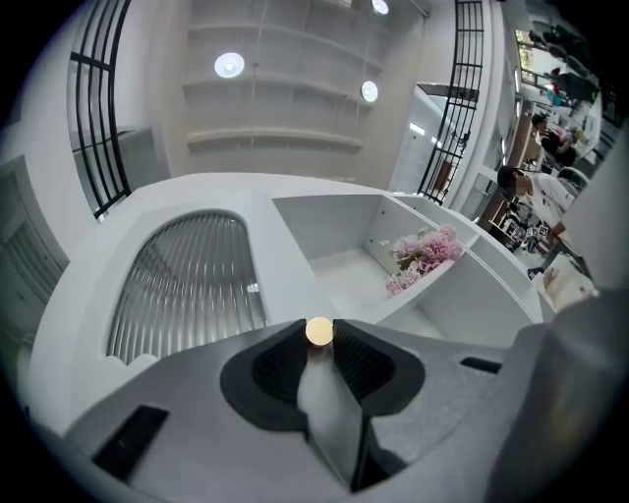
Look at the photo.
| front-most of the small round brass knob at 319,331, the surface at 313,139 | The small round brass knob at 319,331. |
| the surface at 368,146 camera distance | 4.60m. |
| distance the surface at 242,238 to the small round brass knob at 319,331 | 0.16m. |
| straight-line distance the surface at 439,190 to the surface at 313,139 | 3.97m. |
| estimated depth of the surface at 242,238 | 0.19m. |
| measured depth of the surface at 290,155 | 4.05m. |
